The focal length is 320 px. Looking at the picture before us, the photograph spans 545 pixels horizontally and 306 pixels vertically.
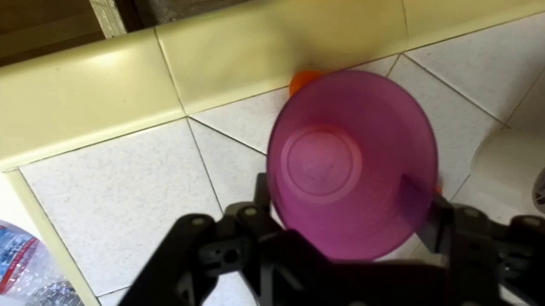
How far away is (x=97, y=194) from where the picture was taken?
213 millimetres

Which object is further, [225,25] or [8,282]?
[8,282]

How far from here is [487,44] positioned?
222mm

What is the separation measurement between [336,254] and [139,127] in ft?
0.458

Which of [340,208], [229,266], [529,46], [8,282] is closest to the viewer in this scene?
[229,266]

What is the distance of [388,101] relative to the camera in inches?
5.88

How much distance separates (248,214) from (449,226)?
73mm

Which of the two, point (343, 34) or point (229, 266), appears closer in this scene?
point (229, 266)

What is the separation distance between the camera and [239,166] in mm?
221

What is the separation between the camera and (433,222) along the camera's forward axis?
0.129m

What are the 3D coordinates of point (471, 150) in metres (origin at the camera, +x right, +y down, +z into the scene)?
(0.153, -0.002, 0.244)

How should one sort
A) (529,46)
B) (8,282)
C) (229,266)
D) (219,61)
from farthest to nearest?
(8,282) > (529,46) > (219,61) > (229,266)

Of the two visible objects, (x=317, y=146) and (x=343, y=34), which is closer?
(x=317, y=146)

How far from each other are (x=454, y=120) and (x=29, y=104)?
27.8 centimetres

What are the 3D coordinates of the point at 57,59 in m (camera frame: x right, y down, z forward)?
(-0.121, -0.053, 0.182)

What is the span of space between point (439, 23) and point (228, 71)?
5.58 inches

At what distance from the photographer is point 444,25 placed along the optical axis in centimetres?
21.1

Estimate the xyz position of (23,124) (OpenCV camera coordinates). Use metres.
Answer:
(-0.145, -0.017, 0.188)

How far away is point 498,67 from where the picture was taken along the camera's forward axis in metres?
0.228

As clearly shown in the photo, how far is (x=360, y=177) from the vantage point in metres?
0.175

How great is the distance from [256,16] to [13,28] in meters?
1.082

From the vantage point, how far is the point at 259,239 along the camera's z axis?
0.101 metres

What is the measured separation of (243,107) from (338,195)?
0.083 m
